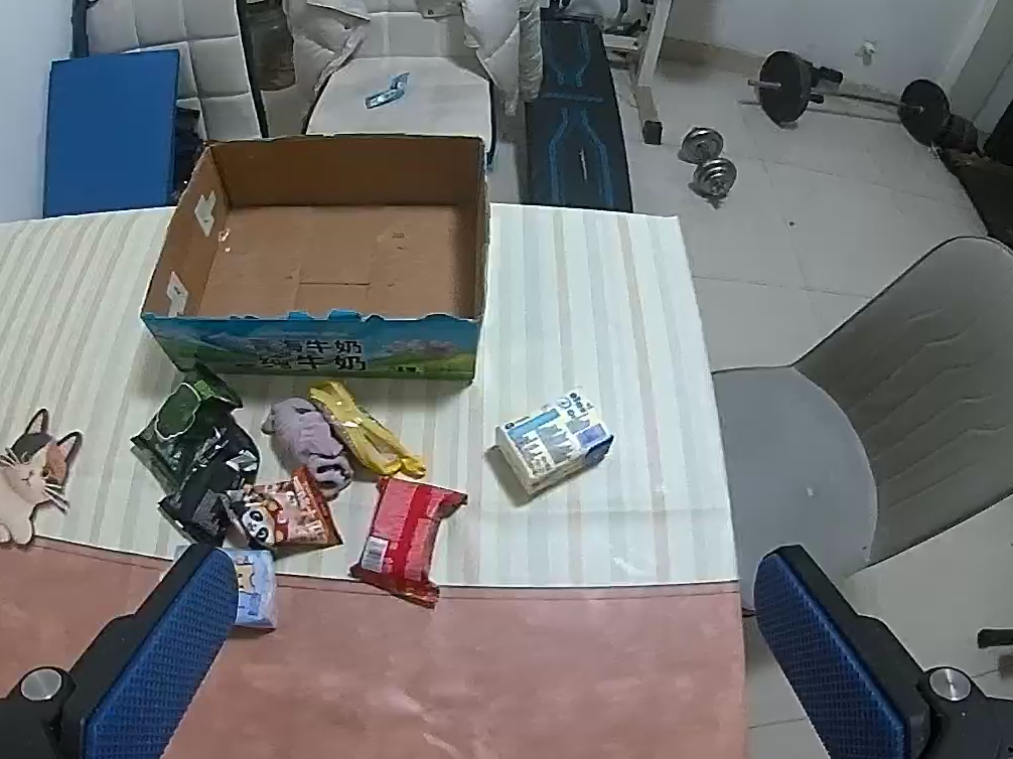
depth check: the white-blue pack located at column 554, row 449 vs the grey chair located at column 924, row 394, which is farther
The grey chair
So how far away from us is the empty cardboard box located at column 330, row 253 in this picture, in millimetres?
752 millimetres
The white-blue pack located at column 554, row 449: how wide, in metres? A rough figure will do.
0.07 metres
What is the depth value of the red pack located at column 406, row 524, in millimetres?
590 millimetres
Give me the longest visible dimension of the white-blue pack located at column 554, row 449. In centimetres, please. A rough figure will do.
11 centimetres
